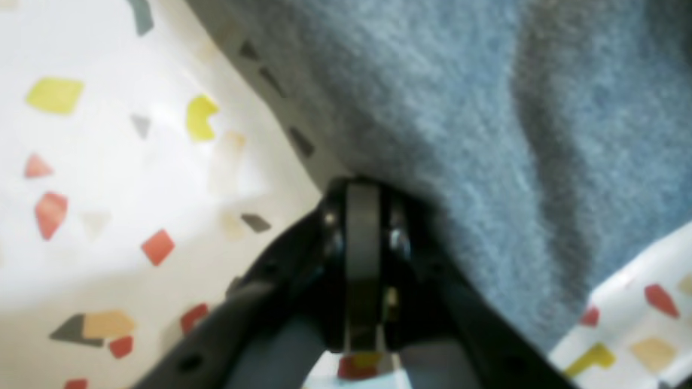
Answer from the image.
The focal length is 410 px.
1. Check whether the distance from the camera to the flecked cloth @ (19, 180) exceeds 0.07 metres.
yes
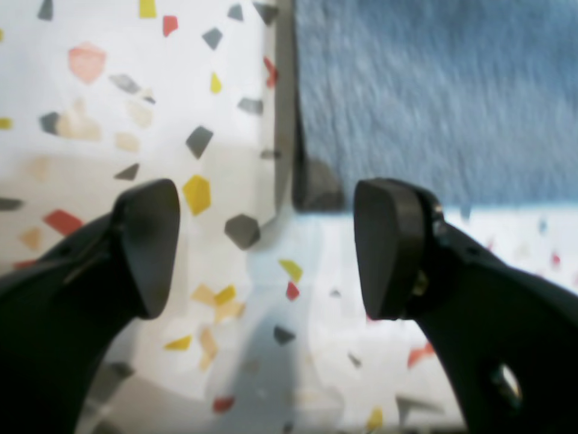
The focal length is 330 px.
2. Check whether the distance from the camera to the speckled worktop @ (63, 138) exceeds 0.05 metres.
yes
